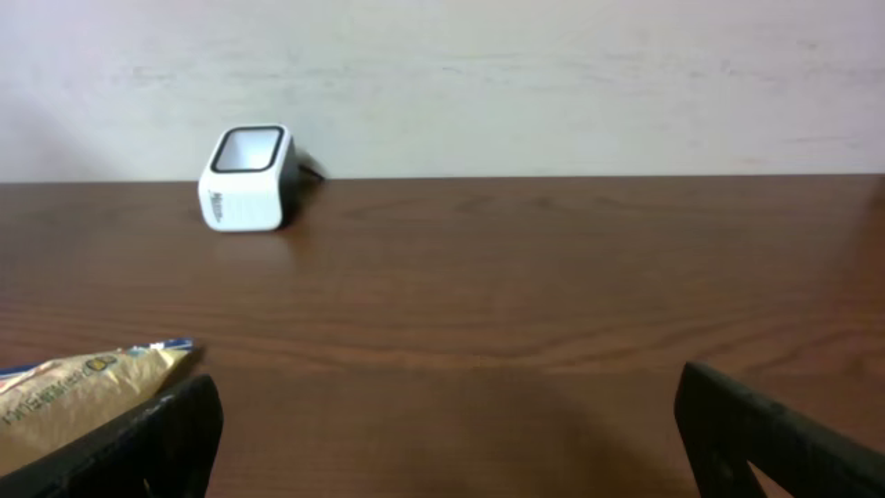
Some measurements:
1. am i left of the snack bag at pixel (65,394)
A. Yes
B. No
B
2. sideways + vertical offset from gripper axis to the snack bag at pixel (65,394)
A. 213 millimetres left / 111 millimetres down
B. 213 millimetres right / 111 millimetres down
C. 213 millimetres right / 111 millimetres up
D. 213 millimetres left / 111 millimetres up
A
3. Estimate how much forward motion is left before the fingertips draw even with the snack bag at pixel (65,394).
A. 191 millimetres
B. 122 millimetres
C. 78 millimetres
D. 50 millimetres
B
